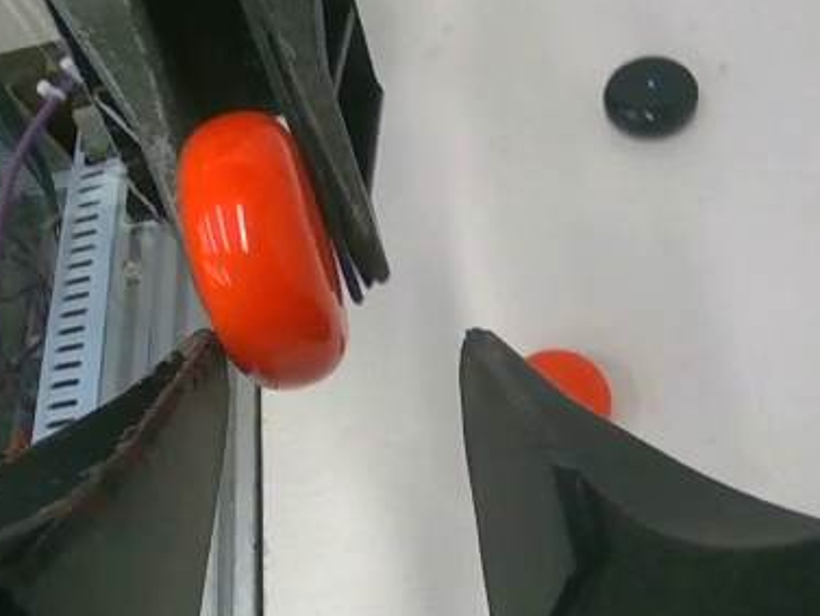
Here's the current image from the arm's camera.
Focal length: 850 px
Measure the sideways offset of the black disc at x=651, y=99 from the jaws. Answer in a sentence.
With respect to the gripper tips, the lateral displacement of the black disc at x=651, y=99 is 0.160 m to the right.
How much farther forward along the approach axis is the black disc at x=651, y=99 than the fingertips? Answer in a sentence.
Along the gripper's pointing direction, the black disc at x=651, y=99 lies ahead of the fingertips by 0.266 m.
